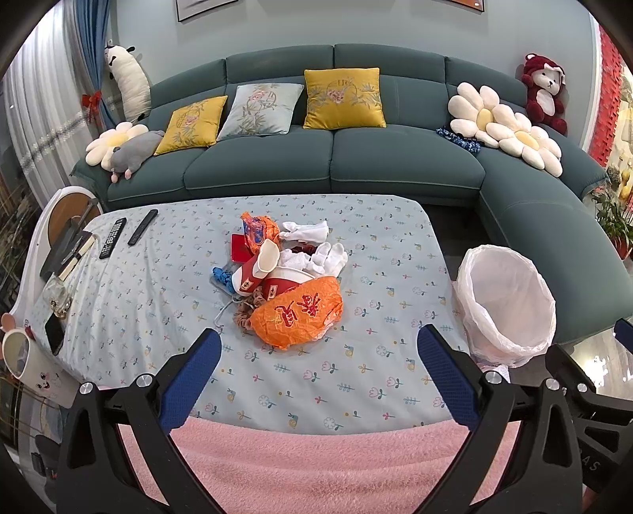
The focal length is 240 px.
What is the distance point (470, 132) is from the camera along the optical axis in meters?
1.064

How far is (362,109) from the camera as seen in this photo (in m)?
1.074

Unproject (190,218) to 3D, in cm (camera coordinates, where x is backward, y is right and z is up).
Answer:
(-61.5, -35.9, 10.7)

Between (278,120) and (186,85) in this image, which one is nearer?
(278,120)

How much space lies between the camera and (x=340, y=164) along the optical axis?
943 mm

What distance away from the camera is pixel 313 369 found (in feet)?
1.089

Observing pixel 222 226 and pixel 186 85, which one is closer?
pixel 222 226

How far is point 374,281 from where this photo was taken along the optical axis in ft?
1.430

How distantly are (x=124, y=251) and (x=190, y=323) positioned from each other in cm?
38.7

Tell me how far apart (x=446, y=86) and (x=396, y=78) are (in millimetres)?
344

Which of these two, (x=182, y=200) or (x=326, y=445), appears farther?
(x=182, y=200)

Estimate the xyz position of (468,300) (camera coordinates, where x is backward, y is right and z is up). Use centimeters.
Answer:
(-34.4, 25.0, -7.3)

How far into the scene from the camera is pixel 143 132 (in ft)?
4.099

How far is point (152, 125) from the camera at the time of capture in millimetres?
1331

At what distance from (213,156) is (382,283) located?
1044mm

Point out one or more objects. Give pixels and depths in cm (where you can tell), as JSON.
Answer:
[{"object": "mug", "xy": [24, 363]}, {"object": "orange wrapper", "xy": [259, 229], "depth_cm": 50.6}, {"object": "teal sofa", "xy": [336, 169], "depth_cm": 94.8}, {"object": "phone", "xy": [54, 333]}, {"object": "orange plastic bag", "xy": [297, 314], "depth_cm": 35.2}, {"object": "pink towel", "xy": [317, 467]}]

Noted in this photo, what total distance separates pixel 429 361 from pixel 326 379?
10.40 inches

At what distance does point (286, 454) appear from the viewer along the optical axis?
0.224 m
